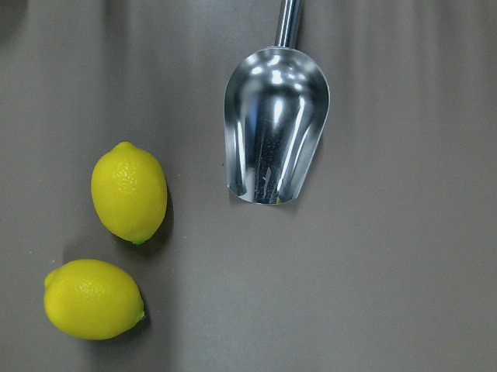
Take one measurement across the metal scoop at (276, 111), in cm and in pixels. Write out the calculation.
True size ≈ 16.0 cm
Edges: (276, 35), (276, 203)
Apparent size = 203 − 35 = 168 px
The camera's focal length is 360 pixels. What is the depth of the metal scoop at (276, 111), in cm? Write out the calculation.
Depth = focal length × true size / apparent size = 360 × 16.0 / 168 = 34.3 cm
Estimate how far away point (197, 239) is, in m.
0.372
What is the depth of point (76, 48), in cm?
36.8
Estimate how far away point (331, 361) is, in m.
0.376
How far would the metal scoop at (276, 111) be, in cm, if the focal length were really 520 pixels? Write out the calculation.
Depth = focal length × true size / apparent size = 520 × 16.0 / 168 = 49.5 cm
